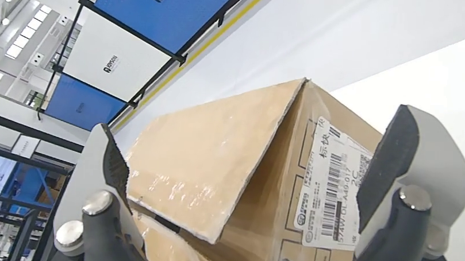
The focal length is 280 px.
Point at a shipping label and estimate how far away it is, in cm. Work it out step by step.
Pixel: (333, 194)
Edges: (322, 248), (343, 133)
Apparent size = sqrt((343 - 322)^2 + (248 - 133)^2) = 117 px
Physical size: about 8.0 cm
Depth = focal length * physical size / apparent size = 280 * 8.0 / 117 = 19.1 cm
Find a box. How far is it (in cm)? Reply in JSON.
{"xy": [257, 183], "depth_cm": 18.9}
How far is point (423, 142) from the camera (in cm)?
8.6
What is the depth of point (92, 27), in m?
2.76
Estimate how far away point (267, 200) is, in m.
0.18
